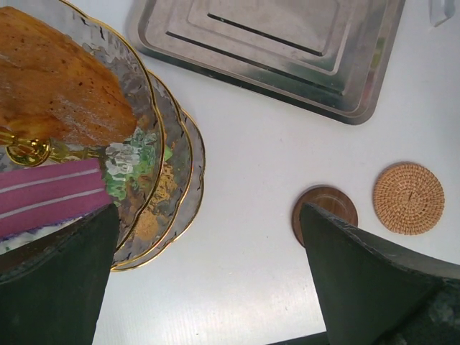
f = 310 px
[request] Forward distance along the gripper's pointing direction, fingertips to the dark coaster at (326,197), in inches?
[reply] Roughly 6.2 in
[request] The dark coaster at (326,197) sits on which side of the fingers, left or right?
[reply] Right
